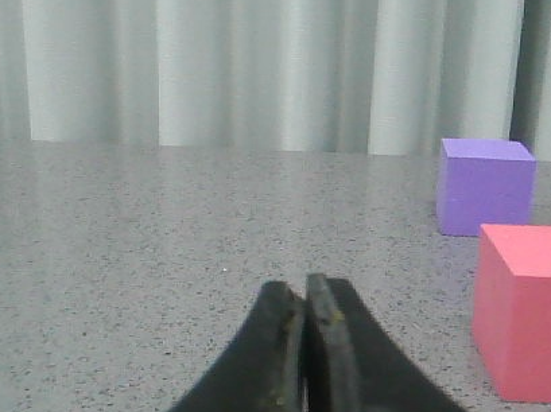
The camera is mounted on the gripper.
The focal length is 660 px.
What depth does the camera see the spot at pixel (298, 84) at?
About 69.4cm.
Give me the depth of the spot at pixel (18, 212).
About 52.1cm.
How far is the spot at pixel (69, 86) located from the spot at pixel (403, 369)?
About 70.5cm.
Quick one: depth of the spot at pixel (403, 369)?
About 8.6cm.
